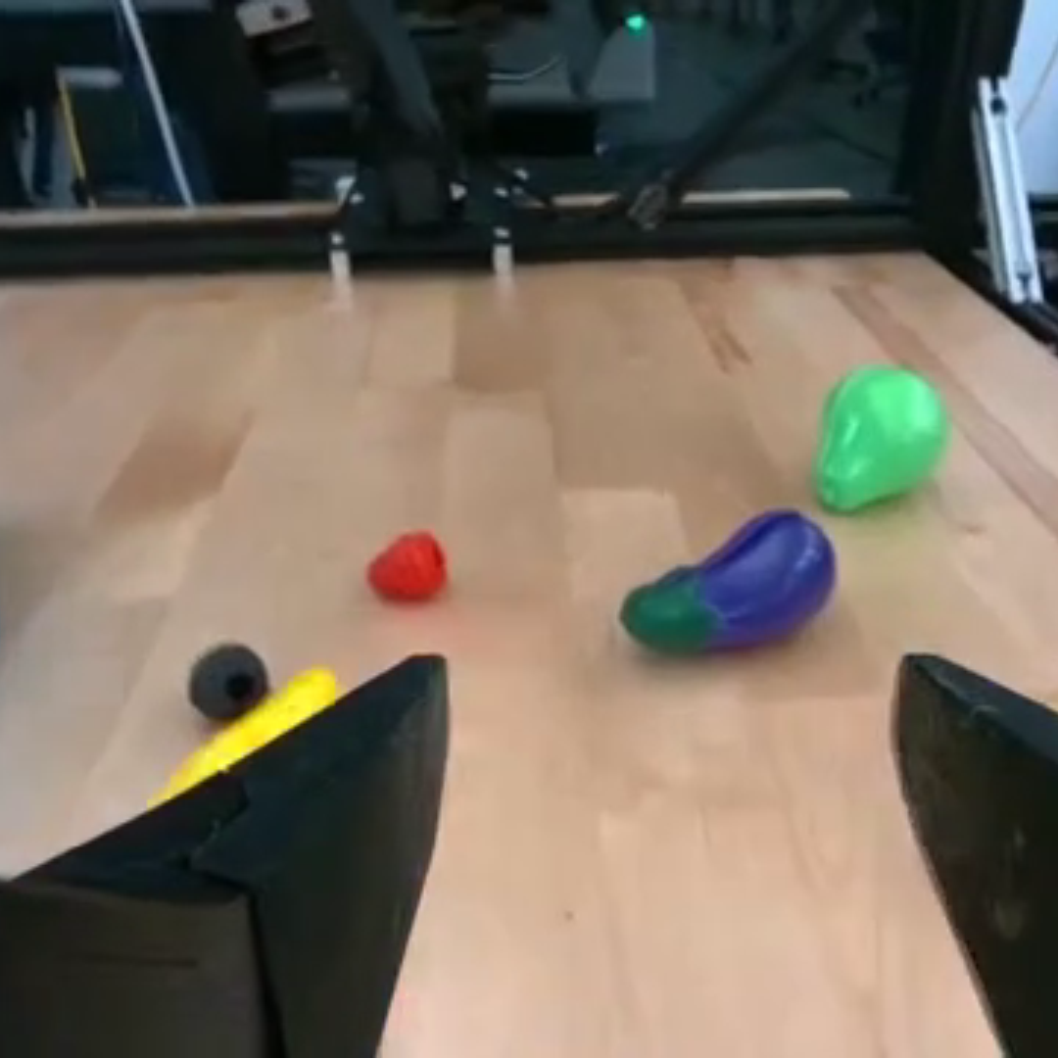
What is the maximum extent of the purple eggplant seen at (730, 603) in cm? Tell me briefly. Roughly 6.7 cm.
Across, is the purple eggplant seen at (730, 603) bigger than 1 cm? Yes.
